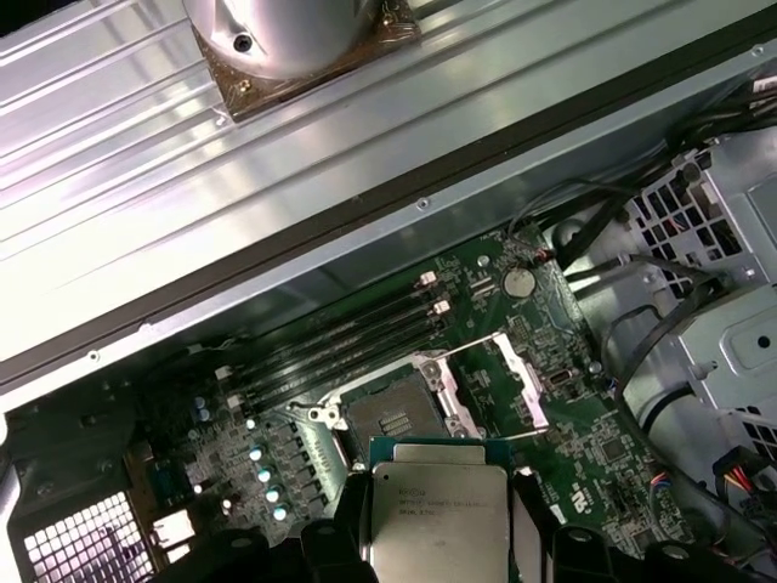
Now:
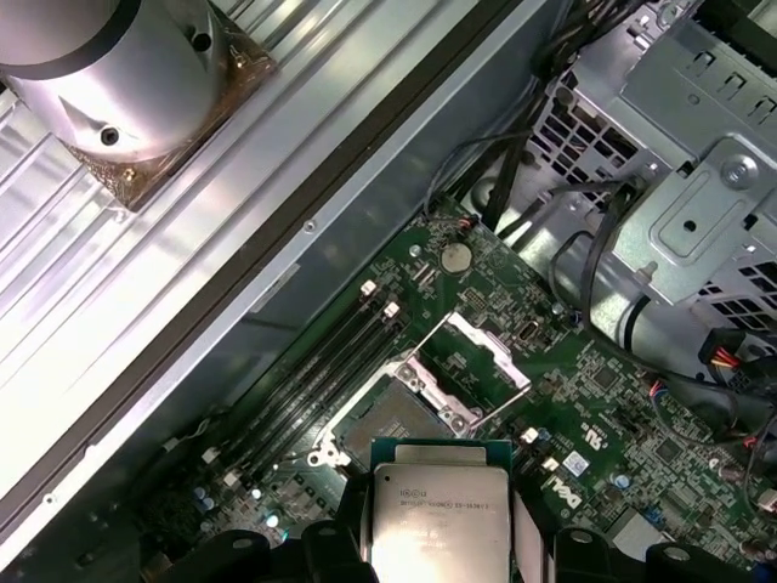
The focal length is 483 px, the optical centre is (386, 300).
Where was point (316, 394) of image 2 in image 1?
[339, 356]
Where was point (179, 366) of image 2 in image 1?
[254, 283]
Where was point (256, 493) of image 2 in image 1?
[250, 424]
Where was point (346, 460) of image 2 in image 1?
[343, 427]
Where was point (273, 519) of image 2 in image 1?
[257, 453]
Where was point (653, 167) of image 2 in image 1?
[750, 272]
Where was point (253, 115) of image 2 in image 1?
[379, 75]
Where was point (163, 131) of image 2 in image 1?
[291, 57]
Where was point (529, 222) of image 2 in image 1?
[598, 277]
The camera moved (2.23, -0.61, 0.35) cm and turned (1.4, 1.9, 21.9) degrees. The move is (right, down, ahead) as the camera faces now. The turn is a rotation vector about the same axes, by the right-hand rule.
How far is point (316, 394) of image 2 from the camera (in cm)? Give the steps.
Same point in image 1: (339, 356)
Lens distortion: small
With the camera's turn undone = (339, 356) rotated by (-1.4, -1.9, -21.9) degrees = (350, 385)
Parallax in x = 350 − 316 = 34 px
Pixels from centre = 350 − 386 = -36 px
Depth = (focal length × move right − pixels from centre × move ahead) / parallax = (483 × 2.23 − (-36) × 0.35) / 34 = (1077.09 − (-12.6)) / 34 = 1089.69 / 34 = 32.0 cm
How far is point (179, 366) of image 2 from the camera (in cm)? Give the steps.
Same point in image 1: (254, 283)
Lens distortion: small
With the camera's turn undone = (254, 283) rotated by (-1.4, -1.9, -21.9) degrees = (242, 348)
Parallax in x = 242 − 179 = 63 px
Pixels from centre = 242 − 386 = -144 px
Depth = (focal length × move right − pixels from centre × move ahead) / parallax = (483 × 2.23 − (-144) × 0.35) / 63 = (1077.09 − (-50.4)) / 63 = 1127.49 / 63 = 17.9 cm
